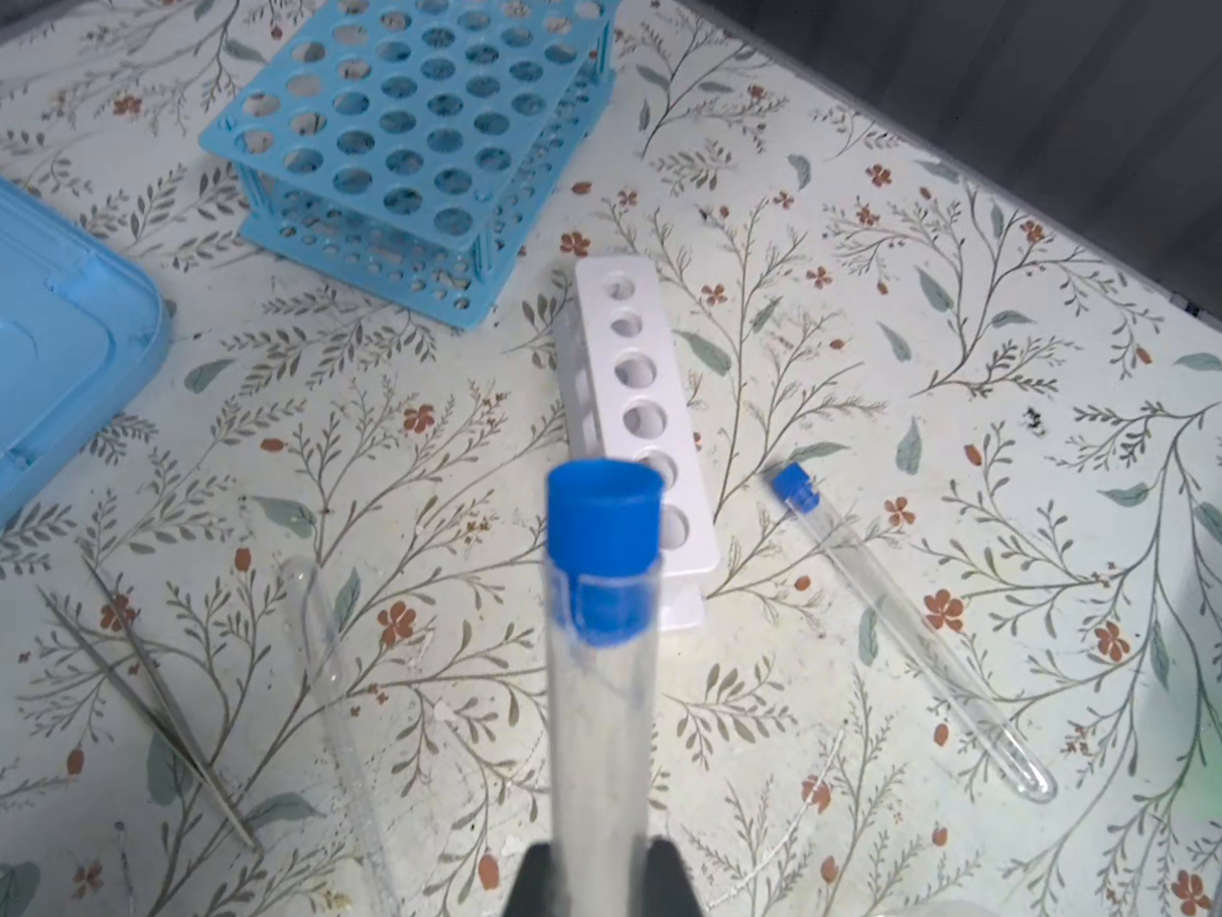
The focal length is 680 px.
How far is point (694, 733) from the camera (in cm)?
27.0
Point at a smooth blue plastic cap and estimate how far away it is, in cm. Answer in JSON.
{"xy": [794, 484], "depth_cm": 30.7}
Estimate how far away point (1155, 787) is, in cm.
28.0
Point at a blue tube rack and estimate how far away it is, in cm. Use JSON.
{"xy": [405, 131], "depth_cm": 31.3}
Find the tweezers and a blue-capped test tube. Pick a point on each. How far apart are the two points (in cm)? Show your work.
Tweezers: pixel (169, 728), depth ~ 25.0 cm
Blue-capped test tube: pixel (606, 497), depth ~ 6.7 cm
Gap in the image plane ~ 17.8 cm
Depth gap = 25.0 - 6.7 = 18.3 cm
Straight-line distance = sqrt(gap in the image plane**2 + depth gap**2) = sqrt(17.8**2 + 18.3**2) = 25.5 cm
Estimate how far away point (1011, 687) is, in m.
0.291
